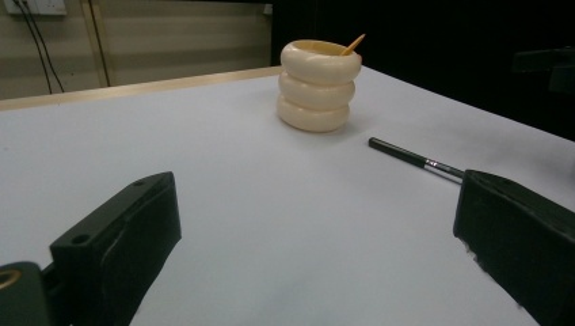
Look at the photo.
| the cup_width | 97mm |
